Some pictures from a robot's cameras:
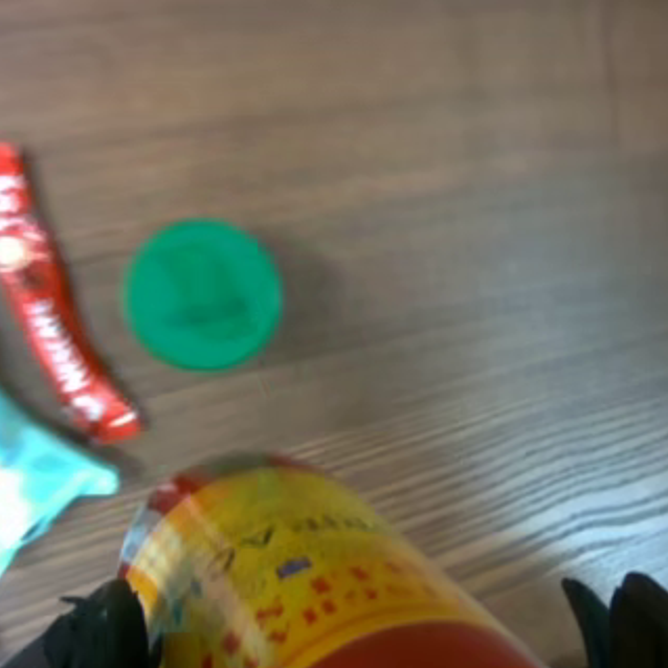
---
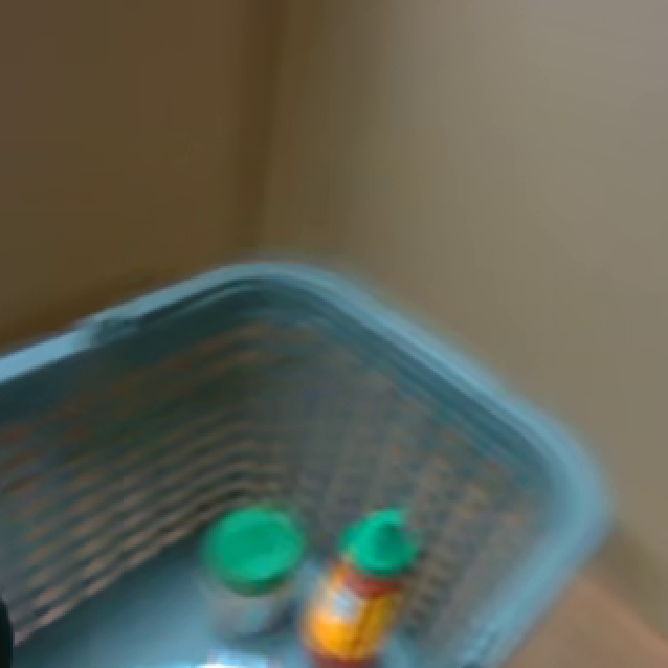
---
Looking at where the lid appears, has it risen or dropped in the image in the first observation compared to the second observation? risen
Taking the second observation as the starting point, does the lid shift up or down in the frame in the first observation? up
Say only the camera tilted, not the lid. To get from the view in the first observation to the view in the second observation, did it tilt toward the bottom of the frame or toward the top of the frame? toward the top of the frame
